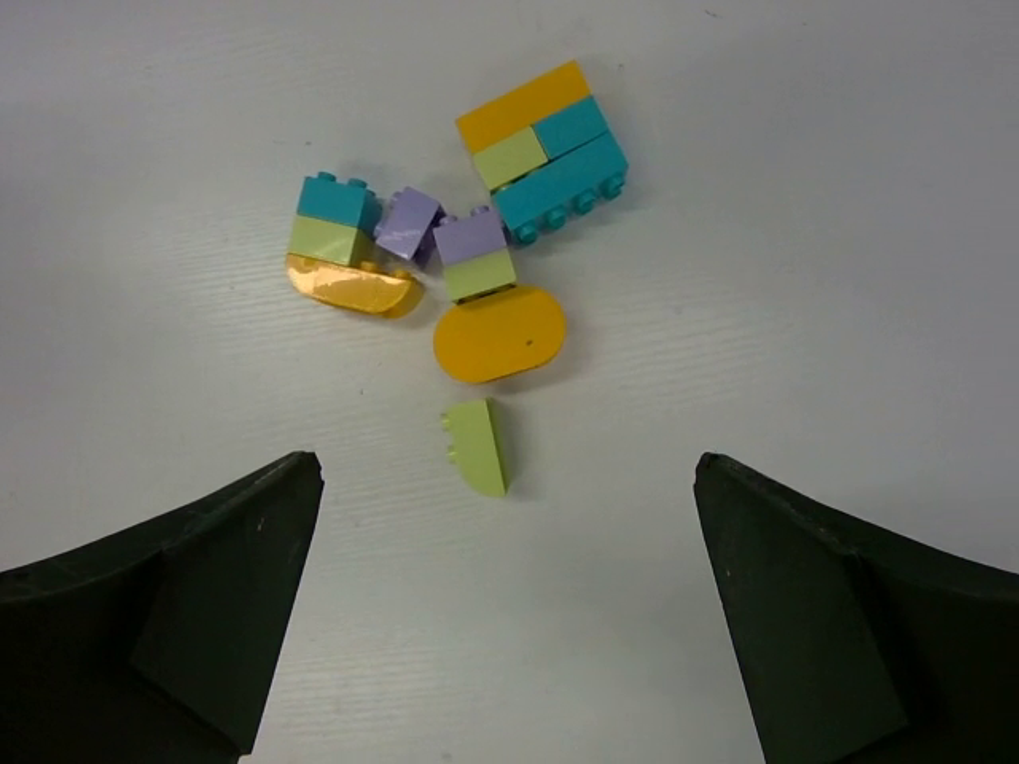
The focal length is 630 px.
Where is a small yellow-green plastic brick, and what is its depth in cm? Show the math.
Location: (468, 420)
Edge pixels: (466, 403), (482, 494)
Apparent span = √((482 - 466)² + (494 - 403)²) = 92 px
True span ≈ 4.3 cm
Distance = focal length · true span / apparent span = 630 · 4.3 / 92 = 29.4 cm
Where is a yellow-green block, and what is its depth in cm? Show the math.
Location: (518, 155)
Edge pixels: (479, 174), (540, 143)
Apparent span = √((540 - 479)² + (174 - 143)²) = 68 px
True span ≈ 3.2 cm
Distance = focal length · true span / apparent span = 630 · 3.2 / 68 = 29.6 cm
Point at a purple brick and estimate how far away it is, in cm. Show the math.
Location: (472, 237)
Edge pixels: (437, 244), (502, 224)
Apparent span = √((502 - 437)² + (244 - 224)²) = 68 px
True span ≈ 3.2 cm
Distance = focal length · true span / apparent span = 630 · 3.2 / 68 = 29.6 cm
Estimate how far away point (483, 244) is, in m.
0.29
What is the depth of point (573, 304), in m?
0.32
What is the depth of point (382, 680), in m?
0.33
